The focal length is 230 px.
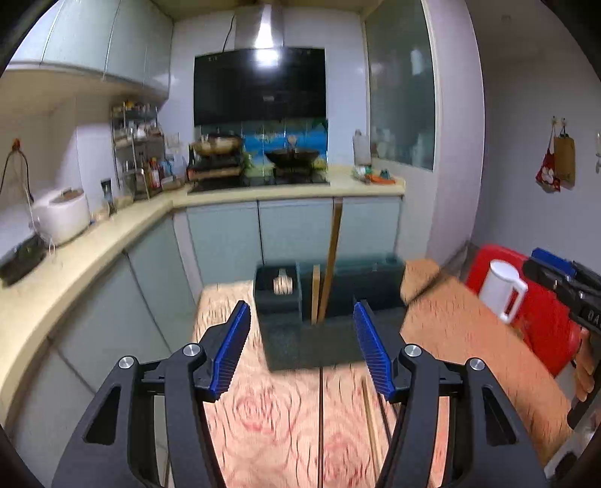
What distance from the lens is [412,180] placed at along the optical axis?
1.024 m

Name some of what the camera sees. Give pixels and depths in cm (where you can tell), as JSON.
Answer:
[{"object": "rice cooker", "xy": [62, 220]}, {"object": "white jug", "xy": [502, 293]}, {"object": "dark utensil holder", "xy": [315, 322], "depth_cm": 28.4}, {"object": "thin stick", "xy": [320, 420], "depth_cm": 25.4}]

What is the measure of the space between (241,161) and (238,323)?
1.254 m

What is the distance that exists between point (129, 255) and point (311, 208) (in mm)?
822

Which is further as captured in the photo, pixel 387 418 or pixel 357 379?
pixel 357 379

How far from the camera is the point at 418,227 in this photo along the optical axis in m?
1.025

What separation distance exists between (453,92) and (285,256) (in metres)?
1.158

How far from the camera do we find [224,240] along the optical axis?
3.695 feet

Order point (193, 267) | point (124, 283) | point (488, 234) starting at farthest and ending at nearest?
1. point (488, 234)
2. point (193, 267)
3. point (124, 283)

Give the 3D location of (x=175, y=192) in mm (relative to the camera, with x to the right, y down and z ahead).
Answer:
(-708, -321, 1158)

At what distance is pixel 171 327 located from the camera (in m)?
0.914

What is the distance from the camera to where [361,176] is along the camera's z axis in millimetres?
1297

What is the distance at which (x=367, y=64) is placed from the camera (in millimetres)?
1224

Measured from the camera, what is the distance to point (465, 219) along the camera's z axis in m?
0.923

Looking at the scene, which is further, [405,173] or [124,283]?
[405,173]

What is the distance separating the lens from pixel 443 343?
35.4 cm

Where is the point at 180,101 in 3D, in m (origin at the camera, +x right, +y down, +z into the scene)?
(-0.828, -1.024, 1.202)

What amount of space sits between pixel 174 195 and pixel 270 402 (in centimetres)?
115.5
